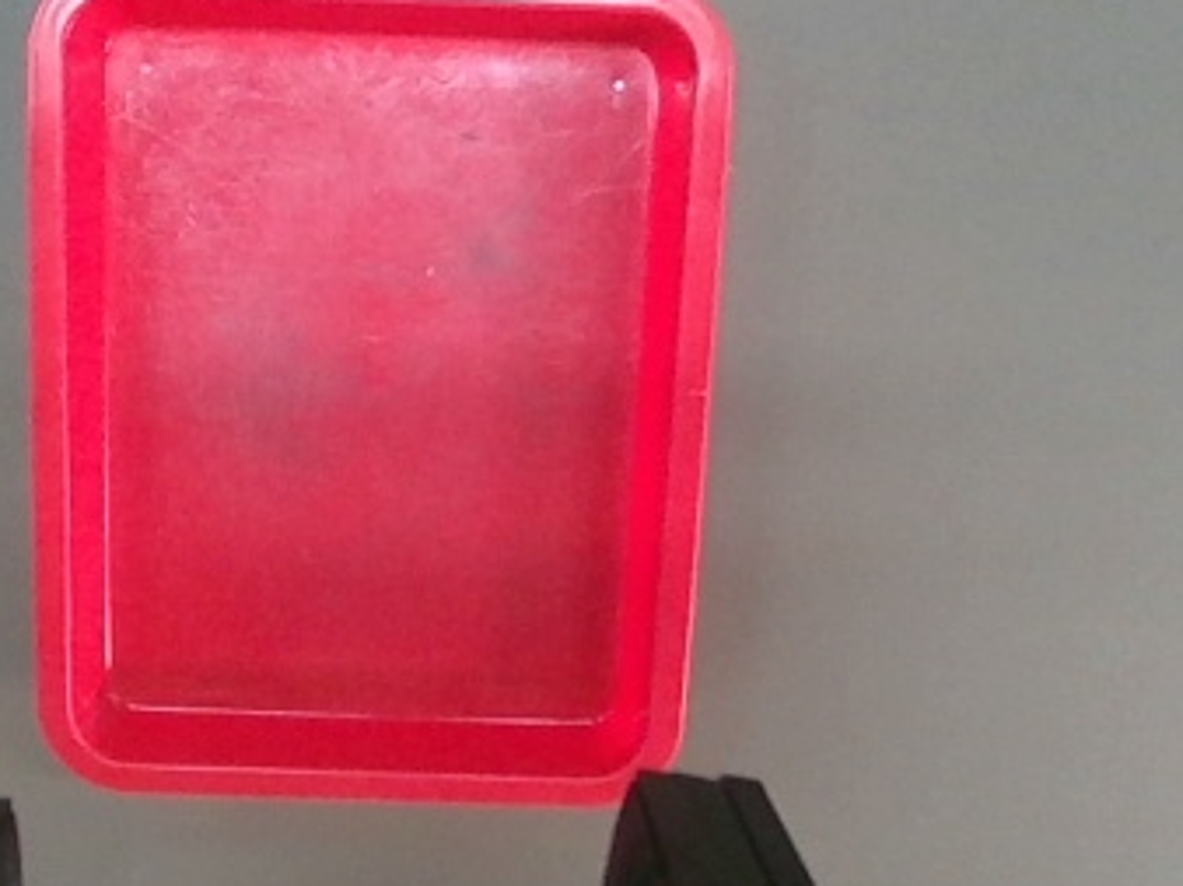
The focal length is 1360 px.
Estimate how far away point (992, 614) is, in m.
0.574
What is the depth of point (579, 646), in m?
0.576
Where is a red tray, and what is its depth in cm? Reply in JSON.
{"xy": [376, 225], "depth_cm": 54.4}
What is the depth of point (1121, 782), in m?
0.587
